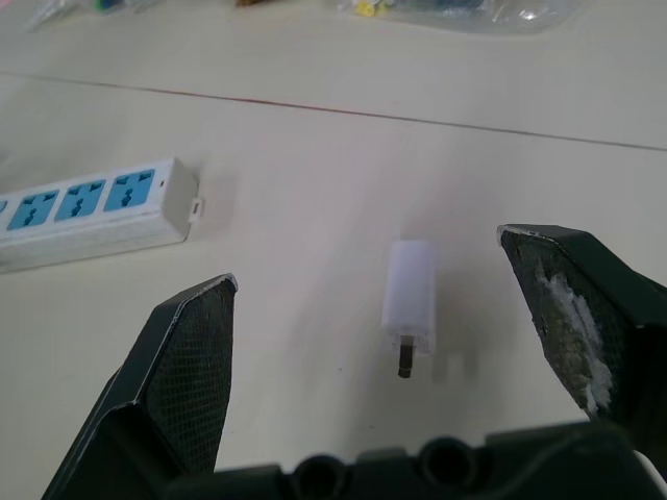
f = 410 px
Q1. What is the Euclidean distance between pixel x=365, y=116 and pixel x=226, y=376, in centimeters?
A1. Around 24.4 centimeters.

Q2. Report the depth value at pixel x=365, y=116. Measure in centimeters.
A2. The camera is 29.5 centimeters from pixel x=365, y=116.

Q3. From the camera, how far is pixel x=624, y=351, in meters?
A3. I'd say 0.060 meters.

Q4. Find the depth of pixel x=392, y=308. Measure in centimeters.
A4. Depth: 18.7 centimeters.

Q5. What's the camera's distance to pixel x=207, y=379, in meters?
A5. Maybe 0.079 meters.

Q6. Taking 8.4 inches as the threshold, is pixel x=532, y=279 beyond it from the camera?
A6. Nope

